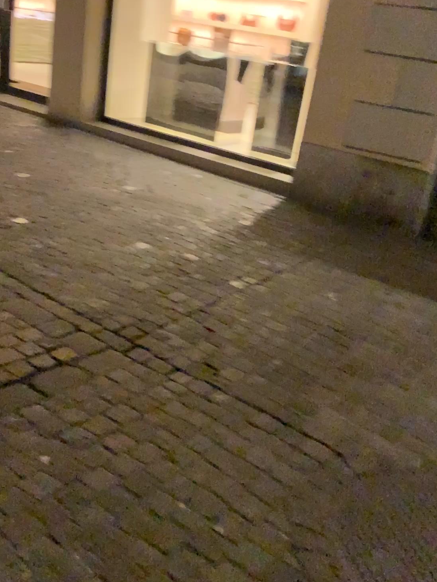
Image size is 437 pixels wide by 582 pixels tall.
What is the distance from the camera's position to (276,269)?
12.5 ft

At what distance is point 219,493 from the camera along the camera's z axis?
1968mm

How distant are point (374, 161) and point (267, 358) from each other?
2.65 m

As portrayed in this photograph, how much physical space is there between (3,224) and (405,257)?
2.63 m

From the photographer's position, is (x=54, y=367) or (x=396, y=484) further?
(x=54, y=367)

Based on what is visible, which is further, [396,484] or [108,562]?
[396,484]

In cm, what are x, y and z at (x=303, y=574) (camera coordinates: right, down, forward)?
(23, 76, 174)

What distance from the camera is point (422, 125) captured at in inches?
181

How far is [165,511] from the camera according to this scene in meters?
1.85

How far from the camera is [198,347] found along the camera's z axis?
2.82 m

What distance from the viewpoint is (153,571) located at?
1.64 metres

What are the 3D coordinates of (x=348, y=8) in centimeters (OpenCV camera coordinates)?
(102, -221, 487)

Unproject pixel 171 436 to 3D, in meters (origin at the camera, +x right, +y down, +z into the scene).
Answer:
(-0.16, 0.49, 2.18)

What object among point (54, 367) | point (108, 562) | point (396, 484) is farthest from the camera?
point (54, 367)

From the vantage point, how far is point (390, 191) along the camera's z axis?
4.88 meters

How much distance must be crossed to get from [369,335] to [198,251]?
1210mm

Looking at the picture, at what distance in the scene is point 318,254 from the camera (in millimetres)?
4132

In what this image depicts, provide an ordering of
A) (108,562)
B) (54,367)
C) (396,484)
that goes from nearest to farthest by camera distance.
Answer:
1. (108,562)
2. (396,484)
3. (54,367)

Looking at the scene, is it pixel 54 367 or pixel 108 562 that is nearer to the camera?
pixel 108 562

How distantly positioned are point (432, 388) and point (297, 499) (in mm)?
1044

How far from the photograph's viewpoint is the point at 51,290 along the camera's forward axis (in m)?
3.10

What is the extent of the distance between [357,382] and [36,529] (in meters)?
1.51

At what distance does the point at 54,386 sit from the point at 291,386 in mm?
947
